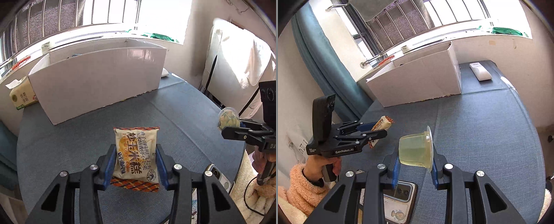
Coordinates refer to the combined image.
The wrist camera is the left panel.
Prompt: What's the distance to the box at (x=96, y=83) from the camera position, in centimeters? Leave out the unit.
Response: 17.4

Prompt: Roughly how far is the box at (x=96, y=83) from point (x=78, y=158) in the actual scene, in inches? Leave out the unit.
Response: 5.2

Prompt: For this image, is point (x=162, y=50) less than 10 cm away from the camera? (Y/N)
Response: N

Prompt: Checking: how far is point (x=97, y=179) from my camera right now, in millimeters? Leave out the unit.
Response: 66

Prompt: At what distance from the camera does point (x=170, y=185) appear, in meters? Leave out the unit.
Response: 0.063

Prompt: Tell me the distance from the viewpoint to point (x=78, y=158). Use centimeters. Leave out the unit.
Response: 14.3

